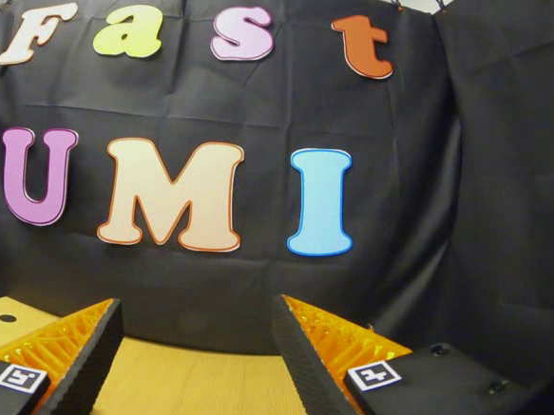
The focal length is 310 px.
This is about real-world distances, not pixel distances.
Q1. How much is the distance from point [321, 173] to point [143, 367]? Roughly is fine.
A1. 70 cm

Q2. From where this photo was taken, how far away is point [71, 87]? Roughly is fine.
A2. 64 cm

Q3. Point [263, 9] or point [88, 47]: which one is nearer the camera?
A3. Point [88, 47]

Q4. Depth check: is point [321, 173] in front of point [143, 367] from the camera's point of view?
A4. No

